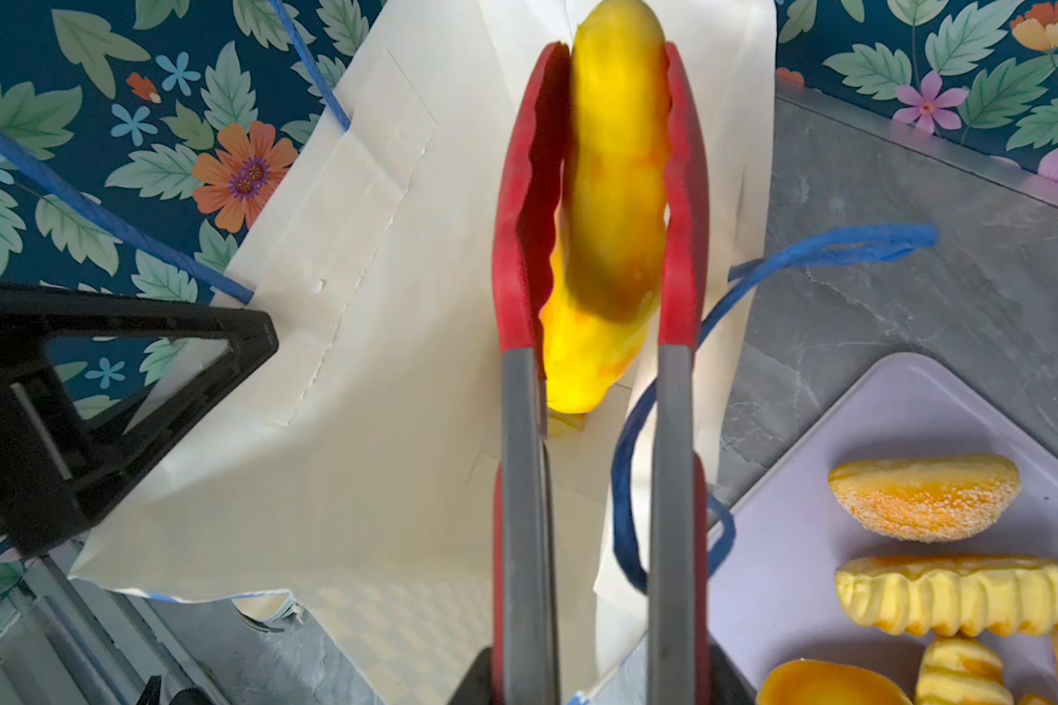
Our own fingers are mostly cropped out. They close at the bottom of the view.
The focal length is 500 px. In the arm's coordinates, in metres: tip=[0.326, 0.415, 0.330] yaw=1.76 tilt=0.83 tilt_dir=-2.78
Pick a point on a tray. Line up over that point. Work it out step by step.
Tray: at (908, 411)
Where the gripper would land: (591, 670)
Offset right in the picture ≈ 0.192 m
Offset up in the picture ≈ 0.129 m
Picture right, in the arm's axes = (cos(yaw), sin(yaw)) = (cos(1.76), sin(1.76)) = (-0.188, 0.982)
Picture up, in the arm's axes = (-sin(yaw), cos(yaw)) = (-0.982, -0.188)
Move = offset right × picture right + offset up × picture up = 0.192 × (-0.188, 0.982) + 0.129 × (-0.982, -0.188) = (-0.163, 0.164) m
Goal = tip + move = (0.326, 0.415) + (-0.163, 0.164) = (0.163, 0.579) m
Length of the move = √((-0.163)² + 0.164²) = 0.231 m
Lined up before the move (within 0.02 m)? 0.231 ≥ 0.02, so no
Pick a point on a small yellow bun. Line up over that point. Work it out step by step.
Small yellow bun: at (933, 501)
Where the gripper would land: (591, 670)
Offset right in the picture ≈ 0.171 m
Offset up in the picture ≈ 0.058 m
Picture right, in the arm's axes = (cos(yaw), sin(yaw)) = (cos(1.76), sin(1.76)) = (-0.188, 0.982)
Picture up, in the arm's axes = (-sin(yaw), cos(yaw)) = (-0.982, -0.188)
Move = offset right × picture right + offset up × picture up = 0.171 × (-0.188, 0.982) + 0.058 × (-0.982, -0.188) = (-0.089, 0.157) m
Goal = tip + move = (0.326, 0.415) + (-0.089, 0.157) = (0.237, 0.572) m
Length of the move = √((-0.089)² + 0.157²) = 0.180 m
Lined up before the move (within 0.02 m)? 0.180 ≥ 0.02, so no
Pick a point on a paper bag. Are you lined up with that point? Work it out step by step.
Paper bag: at (382, 374)
Where the gripper would land: (591, 670)
Offset right in the picture ≈ -0.131 m
Offset up in the picture ≈ 0.109 m
Picture right, in the arm's axes = (cos(yaw), sin(yaw)) = (cos(1.76), sin(1.76)) = (-0.188, 0.982)
Picture up, in the arm's axes = (-sin(yaw), cos(yaw)) = (-0.982, -0.188)
Move = offset right × picture right + offset up × picture up = -0.131 × (-0.188, 0.982) + 0.109 × (-0.982, -0.188) = (-0.082, -0.149) m
Goal = tip + move = (0.326, 0.415) + (-0.082, -0.149) = (0.244, 0.266) m
Length of the move = √((-0.082)² + (-0.149)²) = 0.170 m
Lined up (within 0.02 m)? 0.170 ≥ 0.02, so no
